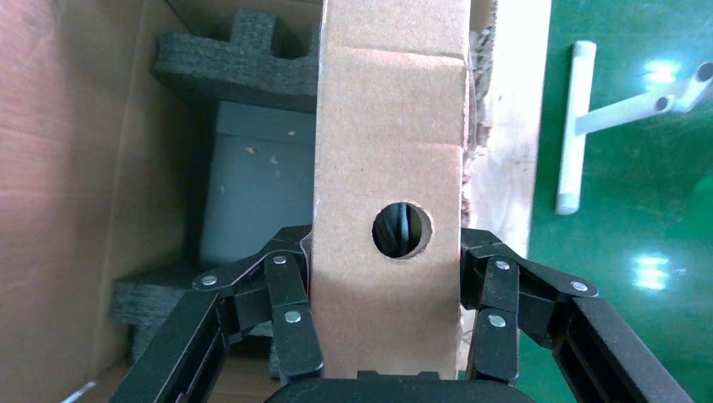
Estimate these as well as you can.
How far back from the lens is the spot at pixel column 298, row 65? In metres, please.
About 0.372 metres.
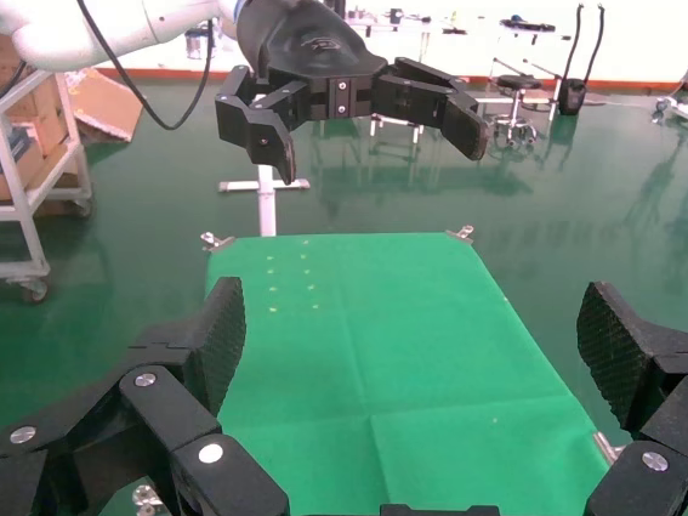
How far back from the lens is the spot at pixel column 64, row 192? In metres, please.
About 2.431 metres.
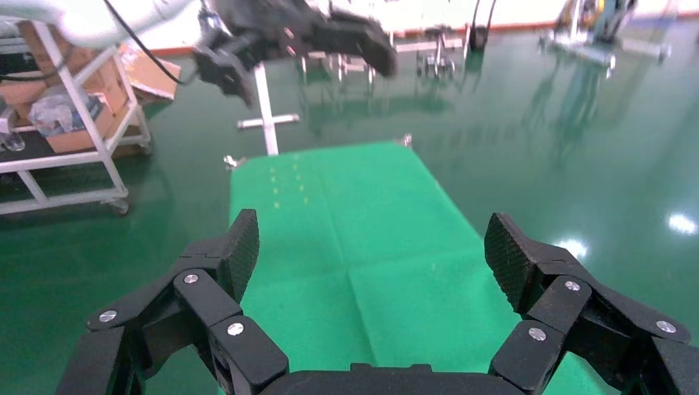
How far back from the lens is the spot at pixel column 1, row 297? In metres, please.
About 1.518 metres.
